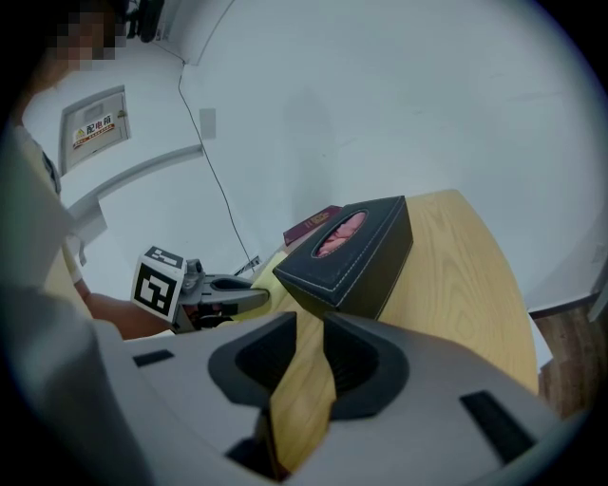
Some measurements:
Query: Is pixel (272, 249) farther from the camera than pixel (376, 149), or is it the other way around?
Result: Pixel (272, 249).
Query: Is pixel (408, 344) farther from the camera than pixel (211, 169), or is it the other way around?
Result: Pixel (211, 169).
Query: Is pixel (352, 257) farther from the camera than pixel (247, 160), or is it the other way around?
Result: Pixel (247, 160).
